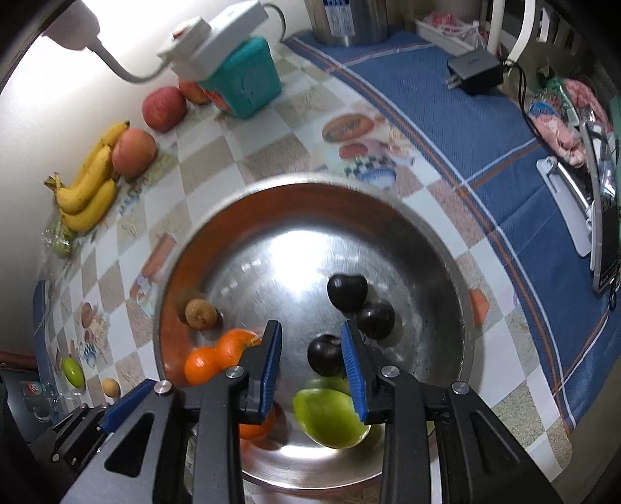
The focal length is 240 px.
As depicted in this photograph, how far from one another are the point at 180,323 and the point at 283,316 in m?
0.090

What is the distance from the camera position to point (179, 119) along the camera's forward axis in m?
0.267

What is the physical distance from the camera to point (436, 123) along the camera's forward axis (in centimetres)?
17.9

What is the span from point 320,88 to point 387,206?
18.9 centimetres

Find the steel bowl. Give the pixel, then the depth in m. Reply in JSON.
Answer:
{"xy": [446, 271], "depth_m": 0.124}

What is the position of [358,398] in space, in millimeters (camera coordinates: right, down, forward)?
(17, 44, 70)

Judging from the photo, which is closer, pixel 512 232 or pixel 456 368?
pixel 456 368

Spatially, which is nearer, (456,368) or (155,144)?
(456,368)

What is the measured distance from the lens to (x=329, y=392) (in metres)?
0.136

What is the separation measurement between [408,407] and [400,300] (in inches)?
4.17

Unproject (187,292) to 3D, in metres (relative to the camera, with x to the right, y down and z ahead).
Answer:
(-0.102, 0.022, 0.179)

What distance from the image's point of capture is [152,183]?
247 mm

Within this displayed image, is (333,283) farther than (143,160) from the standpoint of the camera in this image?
No

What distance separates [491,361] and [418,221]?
12.0 cm

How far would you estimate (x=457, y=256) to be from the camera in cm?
15.1

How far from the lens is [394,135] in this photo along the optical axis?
0.606 feet

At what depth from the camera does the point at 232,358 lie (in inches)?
5.59

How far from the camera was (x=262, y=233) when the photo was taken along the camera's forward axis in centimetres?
18.6
